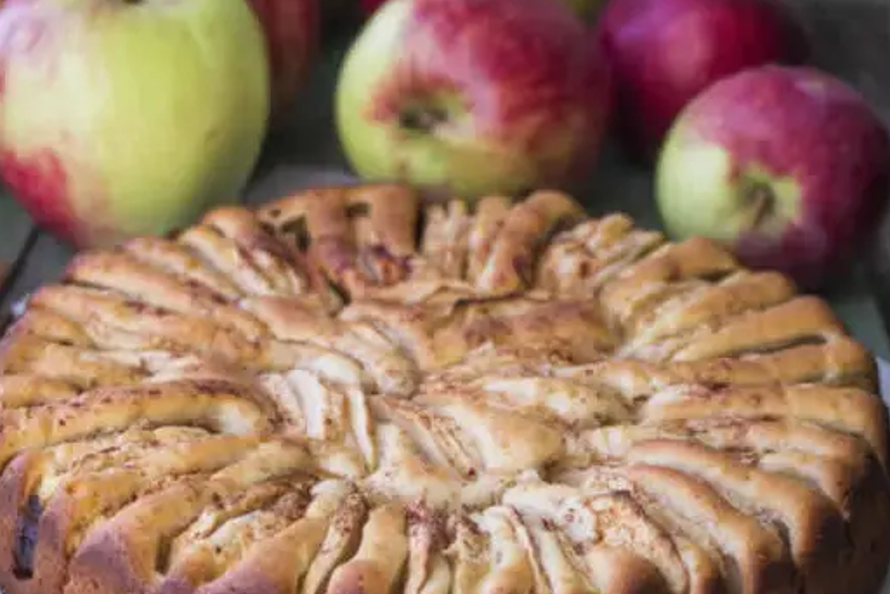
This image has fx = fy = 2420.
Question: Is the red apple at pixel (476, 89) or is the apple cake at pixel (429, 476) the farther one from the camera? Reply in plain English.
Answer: Of the red apple at pixel (476, 89) and the apple cake at pixel (429, 476), the more remote from the camera is the red apple.

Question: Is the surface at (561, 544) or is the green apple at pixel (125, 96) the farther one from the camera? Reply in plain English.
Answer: Of the surface at (561, 544) and the green apple at pixel (125, 96), the more remote from the camera is the green apple at pixel (125, 96).

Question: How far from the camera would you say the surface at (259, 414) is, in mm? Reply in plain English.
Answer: The surface at (259, 414) lies at roughly 549 mm from the camera.

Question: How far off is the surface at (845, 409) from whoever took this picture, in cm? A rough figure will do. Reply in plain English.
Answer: The depth of the surface at (845, 409) is 55 cm.

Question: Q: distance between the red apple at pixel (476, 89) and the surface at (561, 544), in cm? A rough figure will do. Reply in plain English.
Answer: The direct distance between the red apple at pixel (476, 89) and the surface at (561, 544) works out to 20 cm.

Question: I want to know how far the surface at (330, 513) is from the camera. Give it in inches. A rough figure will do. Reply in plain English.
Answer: In camera coordinates, the surface at (330, 513) has a depth of 20 in.

